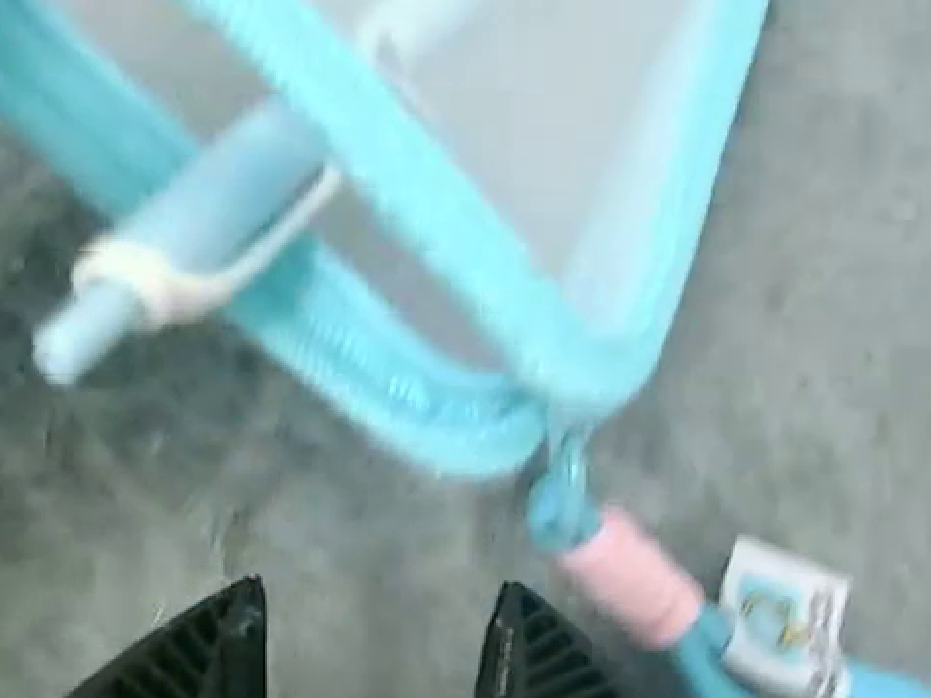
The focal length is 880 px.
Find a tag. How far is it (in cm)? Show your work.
Pixel: (781, 618)
Edge pixels: (767, 689), (811, 559)
Apparent size = √((811 − 767)² + (689 − 559)²) = 137 px
Actual size ≈ 3.1 cm
Depth = focal length × actual size / apparent size = 880 × 3.1 / 137 = 19.9 cm
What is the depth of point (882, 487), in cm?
20.7
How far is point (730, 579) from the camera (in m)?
0.195
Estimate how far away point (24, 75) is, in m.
0.111
